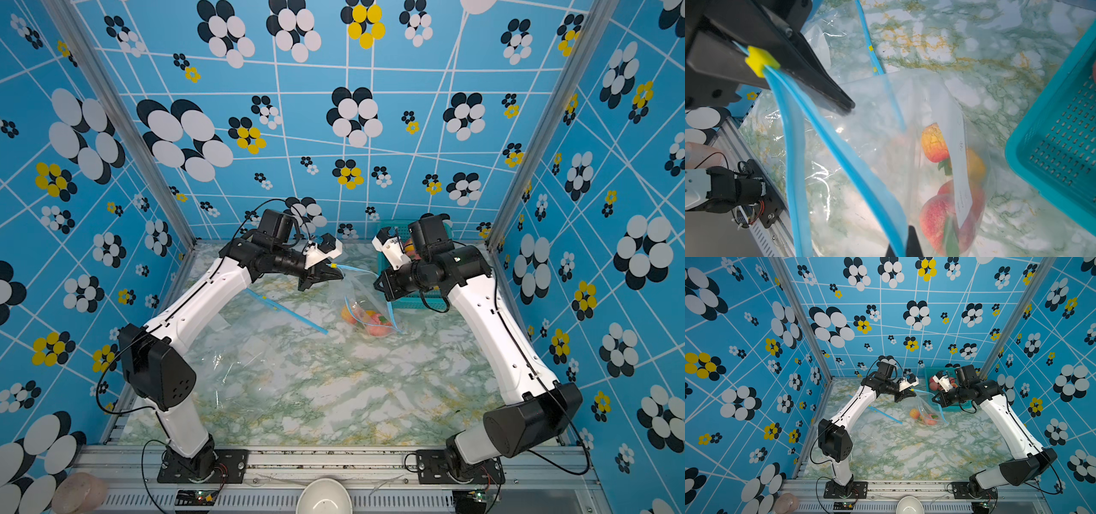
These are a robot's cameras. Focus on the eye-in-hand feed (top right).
[request] Would the spot at (1040, 8) be more than 16 cm from the camera in this shot? Answer yes or no.
[reply] Yes.
[request] Can you tell how far the yellow slider @ (761, 60) is from the camera? Measure in centimeters. Just the number.
[reply] 10.3
[request] Please compute the straight-line distance between the spot at (873, 201) and the yellow slider @ (761, 60). Measure in centimeters. Just the number.
[reply] 9.3
[request] Compute the depth of the spot at (1005, 230) in camera coordinates. Measure in centimeters. Just the number.
[reply] 30.8
[request] How far back is the spot at (1022, 11) relative to the spot at (744, 54), as seen by the camera? Measure in centimeters. Just the number.
[reply] 28.5
[request] The spot at (751, 55): less than 6 cm from camera? Answer yes or no.
[reply] No.
[request] Measure the spot at (744, 54) to the spot at (1040, 8), straight line. Measure in centimeters. Just the number.
[reply] 52.0
[request] Need depth of the spot at (873, 201) from the camera. Measure in centimeters. Just the number.
[reply] 6.7
